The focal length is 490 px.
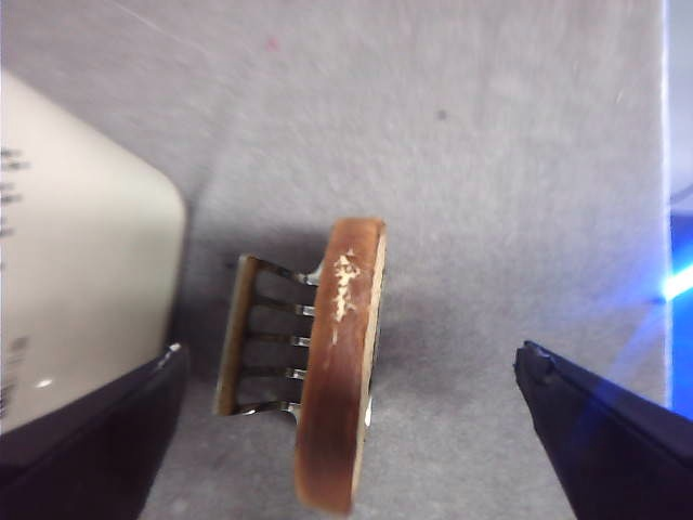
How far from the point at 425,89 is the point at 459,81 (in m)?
0.022

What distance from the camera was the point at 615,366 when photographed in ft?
0.879

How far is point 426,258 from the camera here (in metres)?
0.298

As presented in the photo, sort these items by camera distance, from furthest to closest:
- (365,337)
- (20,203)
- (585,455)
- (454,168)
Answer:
(454,168) > (20,203) > (365,337) > (585,455)

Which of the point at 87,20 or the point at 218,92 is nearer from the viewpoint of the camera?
the point at 218,92

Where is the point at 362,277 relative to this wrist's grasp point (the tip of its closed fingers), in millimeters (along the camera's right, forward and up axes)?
(2, 20, 22)

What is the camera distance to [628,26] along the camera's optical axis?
30.0cm

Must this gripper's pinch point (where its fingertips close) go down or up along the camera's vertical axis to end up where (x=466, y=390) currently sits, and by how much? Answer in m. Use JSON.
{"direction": "down", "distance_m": 0.047}

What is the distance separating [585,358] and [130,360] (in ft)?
0.813

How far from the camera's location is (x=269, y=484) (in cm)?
7.6

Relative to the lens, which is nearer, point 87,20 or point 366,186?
point 366,186

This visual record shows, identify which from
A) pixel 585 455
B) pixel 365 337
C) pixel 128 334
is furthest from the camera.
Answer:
pixel 128 334

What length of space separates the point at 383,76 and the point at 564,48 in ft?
0.370

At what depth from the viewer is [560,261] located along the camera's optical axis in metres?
0.283

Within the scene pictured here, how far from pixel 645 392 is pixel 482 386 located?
0.085 metres

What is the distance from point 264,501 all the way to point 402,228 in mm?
241

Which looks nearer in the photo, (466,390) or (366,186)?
(466,390)

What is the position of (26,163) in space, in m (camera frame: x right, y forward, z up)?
(-0.129, 0.195, 0.038)

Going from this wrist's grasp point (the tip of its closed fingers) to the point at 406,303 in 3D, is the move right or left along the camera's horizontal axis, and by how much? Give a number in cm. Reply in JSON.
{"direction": "right", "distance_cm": 3.1}

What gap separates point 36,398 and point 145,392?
0.154 meters

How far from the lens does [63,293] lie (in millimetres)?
217

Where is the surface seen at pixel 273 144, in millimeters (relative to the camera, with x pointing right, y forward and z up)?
(-55, 334, 79)

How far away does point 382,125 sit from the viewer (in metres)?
0.320

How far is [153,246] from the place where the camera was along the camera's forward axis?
279 mm

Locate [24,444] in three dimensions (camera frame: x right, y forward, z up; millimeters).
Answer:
(-44, 66, -25)

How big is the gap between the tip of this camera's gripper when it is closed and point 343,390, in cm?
1.3

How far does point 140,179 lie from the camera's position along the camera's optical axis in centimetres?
27.0
